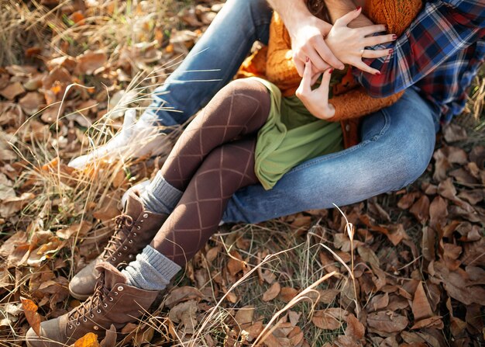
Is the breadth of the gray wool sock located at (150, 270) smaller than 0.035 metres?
no
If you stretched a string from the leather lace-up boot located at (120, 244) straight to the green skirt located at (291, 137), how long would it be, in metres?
0.41 metres
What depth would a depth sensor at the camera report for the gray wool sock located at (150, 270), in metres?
It's about 1.16 metres away.
